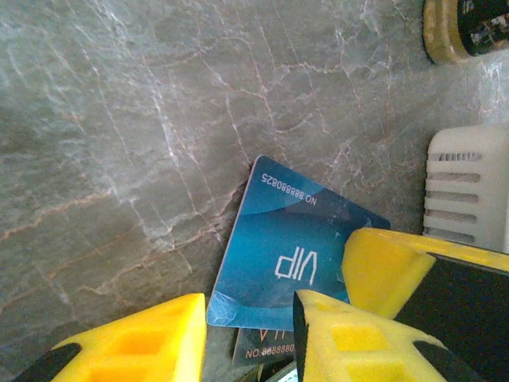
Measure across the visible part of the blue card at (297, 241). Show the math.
Physical size: about 5.6 cm
Opposite edges: (253, 327), (325, 188)
Size in the image = sqrt((325 - 253)^2 + (327 - 188)^2) = 157 px
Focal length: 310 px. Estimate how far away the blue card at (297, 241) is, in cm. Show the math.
Depth = focal length * physical size / size in the image = 310 * 5.6 / 157 = 11.1 cm
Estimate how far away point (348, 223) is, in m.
0.128
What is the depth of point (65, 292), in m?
0.073
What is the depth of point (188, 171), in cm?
8.8
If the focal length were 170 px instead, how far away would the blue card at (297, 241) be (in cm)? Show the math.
Depth = focal length * physical size / size in the image = 170 * 5.6 / 157 = 6.1 cm
